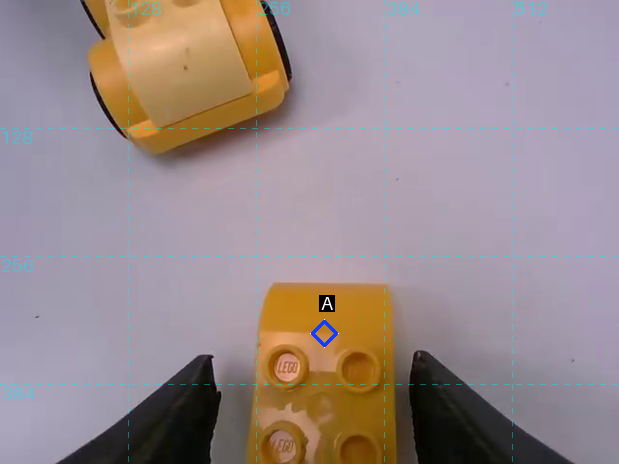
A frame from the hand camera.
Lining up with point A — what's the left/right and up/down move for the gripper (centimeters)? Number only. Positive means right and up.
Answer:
+0.2, +1.6
